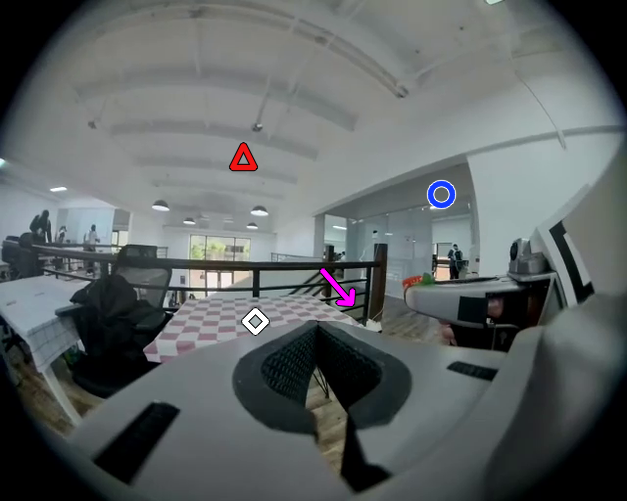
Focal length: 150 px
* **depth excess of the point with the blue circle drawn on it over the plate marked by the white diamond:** 1.46 meters.
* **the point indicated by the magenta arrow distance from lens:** 3.08 meters.
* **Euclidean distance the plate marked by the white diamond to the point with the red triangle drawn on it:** 4.26 meters.
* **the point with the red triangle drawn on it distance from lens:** 3.38 meters.
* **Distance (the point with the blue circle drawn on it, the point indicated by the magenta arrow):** 2.87 meters.
